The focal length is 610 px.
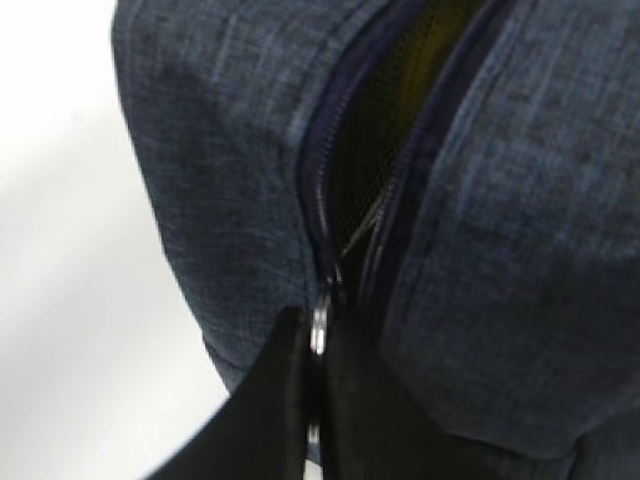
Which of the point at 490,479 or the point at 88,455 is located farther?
the point at 88,455

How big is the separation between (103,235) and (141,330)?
7.1 centimetres

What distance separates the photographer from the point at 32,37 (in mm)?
486

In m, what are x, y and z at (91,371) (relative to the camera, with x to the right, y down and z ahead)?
(-0.109, 0.063, 0.295)

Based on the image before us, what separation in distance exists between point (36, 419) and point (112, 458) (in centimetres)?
4.7

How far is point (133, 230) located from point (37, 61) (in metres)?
0.209

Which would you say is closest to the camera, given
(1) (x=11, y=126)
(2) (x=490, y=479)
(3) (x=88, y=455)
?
(2) (x=490, y=479)

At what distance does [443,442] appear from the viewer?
7.6 centimetres

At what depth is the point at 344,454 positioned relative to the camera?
0.075m

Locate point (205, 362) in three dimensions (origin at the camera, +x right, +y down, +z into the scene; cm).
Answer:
(-5.3, 5.7, 28.5)

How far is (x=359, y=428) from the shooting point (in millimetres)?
79

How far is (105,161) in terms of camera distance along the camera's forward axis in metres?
0.382

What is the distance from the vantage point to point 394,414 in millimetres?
82

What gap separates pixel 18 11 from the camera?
516 millimetres

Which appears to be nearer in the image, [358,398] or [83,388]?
[358,398]

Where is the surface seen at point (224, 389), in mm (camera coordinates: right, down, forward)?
(-43, 67, 275)

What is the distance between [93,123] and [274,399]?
14.35 inches

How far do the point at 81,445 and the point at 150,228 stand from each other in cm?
11.9

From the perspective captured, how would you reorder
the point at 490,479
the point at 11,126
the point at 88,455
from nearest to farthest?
the point at 490,479
the point at 88,455
the point at 11,126

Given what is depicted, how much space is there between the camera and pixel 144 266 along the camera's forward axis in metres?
0.326

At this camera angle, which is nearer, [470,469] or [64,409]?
[470,469]

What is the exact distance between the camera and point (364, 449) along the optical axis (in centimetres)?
7.4

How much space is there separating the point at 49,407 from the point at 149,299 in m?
0.066
